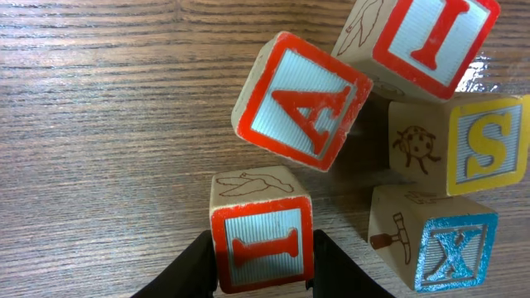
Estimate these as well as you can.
measured depth of the red-lettered cube @ (x=411, y=40) (metres):
0.072
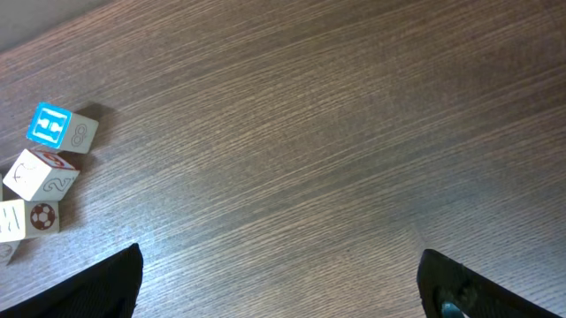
measured depth of the cube @ (x=62, y=129) (metres):
0.216
